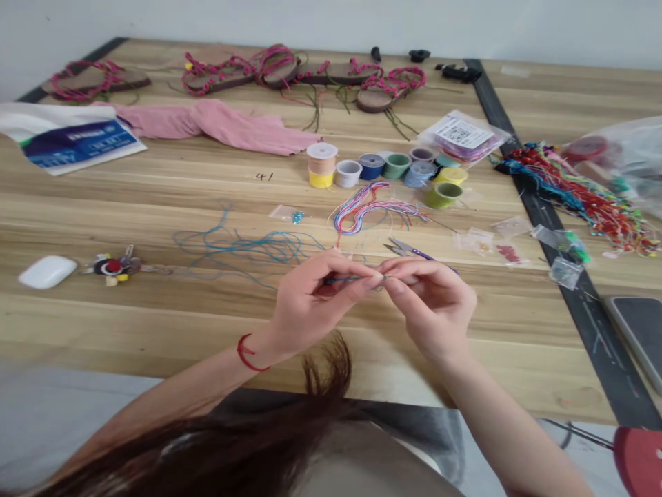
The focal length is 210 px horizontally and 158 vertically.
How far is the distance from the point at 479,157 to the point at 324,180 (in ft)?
0.793

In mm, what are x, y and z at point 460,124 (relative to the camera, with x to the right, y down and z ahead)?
(199, -254, 346)

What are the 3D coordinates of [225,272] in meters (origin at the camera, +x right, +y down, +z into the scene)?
(-0.162, 0.049, 0.318)

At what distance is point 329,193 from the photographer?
0.406m

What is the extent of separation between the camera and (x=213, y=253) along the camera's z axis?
13.15 inches

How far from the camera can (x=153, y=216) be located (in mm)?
357

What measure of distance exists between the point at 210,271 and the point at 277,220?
0.150 m

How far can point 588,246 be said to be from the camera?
1.269 feet

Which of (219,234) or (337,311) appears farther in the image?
(219,234)

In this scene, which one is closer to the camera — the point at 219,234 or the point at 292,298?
the point at 292,298

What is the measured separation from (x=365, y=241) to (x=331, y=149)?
0.657ft

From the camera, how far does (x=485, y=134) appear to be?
1.110 ft

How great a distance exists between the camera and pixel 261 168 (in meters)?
0.431

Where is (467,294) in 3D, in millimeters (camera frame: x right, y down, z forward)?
(108, 49, 177)

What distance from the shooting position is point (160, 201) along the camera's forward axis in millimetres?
376

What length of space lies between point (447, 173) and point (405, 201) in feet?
0.310

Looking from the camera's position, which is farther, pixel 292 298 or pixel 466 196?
pixel 466 196

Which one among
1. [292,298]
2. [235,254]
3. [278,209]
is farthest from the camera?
[278,209]

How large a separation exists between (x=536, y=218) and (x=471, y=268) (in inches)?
7.78

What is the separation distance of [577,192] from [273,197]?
22.35 inches

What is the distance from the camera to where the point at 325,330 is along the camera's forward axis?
0.169 m

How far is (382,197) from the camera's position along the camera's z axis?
0.407 meters

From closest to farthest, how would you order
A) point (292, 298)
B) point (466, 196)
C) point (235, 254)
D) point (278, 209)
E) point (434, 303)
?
point (292, 298)
point (434, 303)
point (235, 254)
point (278, 209)
point (466, 196)
